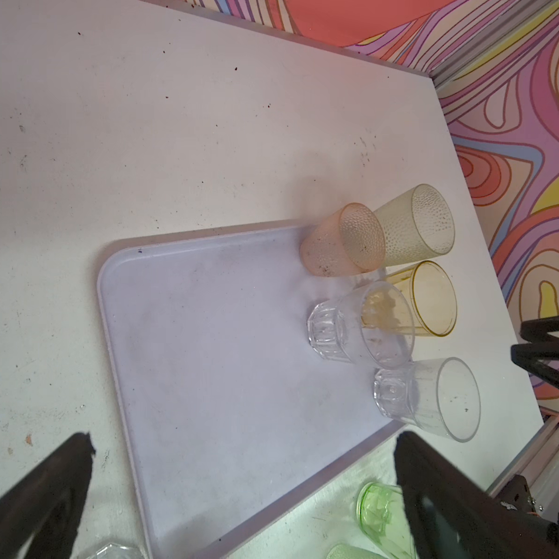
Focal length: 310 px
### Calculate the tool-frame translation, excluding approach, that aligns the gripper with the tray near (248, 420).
Move the gripper 8 mm right and 180 mm down.

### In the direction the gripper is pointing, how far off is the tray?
That'd be 162 mm.

